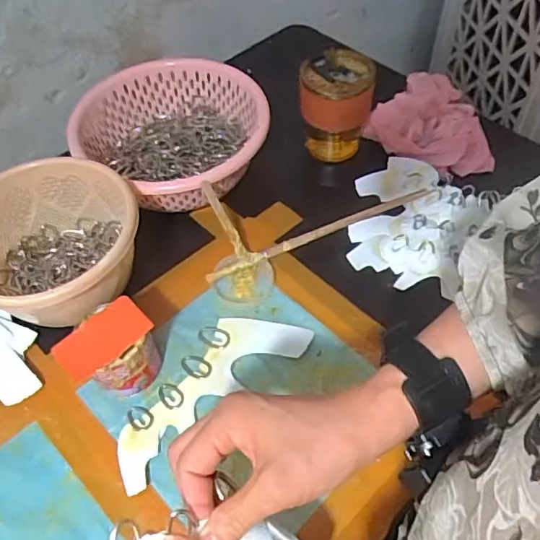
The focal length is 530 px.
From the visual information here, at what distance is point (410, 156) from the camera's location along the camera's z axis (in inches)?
24.72

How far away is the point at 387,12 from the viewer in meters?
0.980

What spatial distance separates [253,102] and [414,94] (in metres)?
0.210

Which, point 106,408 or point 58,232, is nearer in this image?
point 106,408

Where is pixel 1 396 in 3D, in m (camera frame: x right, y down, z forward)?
(-0.255, 0.120, 0.499)

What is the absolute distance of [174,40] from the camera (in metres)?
0.709

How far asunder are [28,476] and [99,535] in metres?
0.086

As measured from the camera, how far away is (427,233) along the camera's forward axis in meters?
0.579

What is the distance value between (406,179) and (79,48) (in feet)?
1.347

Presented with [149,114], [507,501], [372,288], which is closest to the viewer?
[507,501]

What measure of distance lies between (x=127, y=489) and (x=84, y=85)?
47.3 cm

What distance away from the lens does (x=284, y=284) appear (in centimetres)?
56.1

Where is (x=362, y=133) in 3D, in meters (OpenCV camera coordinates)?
(0.119, -0.176, 0.681)

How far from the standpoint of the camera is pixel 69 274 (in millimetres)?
537

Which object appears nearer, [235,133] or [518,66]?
[235,133]

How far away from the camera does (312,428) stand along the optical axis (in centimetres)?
29.1

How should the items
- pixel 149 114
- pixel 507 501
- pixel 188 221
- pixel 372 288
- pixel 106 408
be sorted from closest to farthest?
pixel 507 501
pixel 106 408
pixel 372 288
pixel 188 221
pixel 149 114

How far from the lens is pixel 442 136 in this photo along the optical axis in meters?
0.610

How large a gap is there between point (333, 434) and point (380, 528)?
0.601ft

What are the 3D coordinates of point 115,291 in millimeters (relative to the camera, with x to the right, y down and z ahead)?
(-154, 21, 522)

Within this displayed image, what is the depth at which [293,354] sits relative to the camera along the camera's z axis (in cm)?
51.4

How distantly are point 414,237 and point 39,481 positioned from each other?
43.7 centimetres

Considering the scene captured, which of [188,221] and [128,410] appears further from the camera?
[188,221]
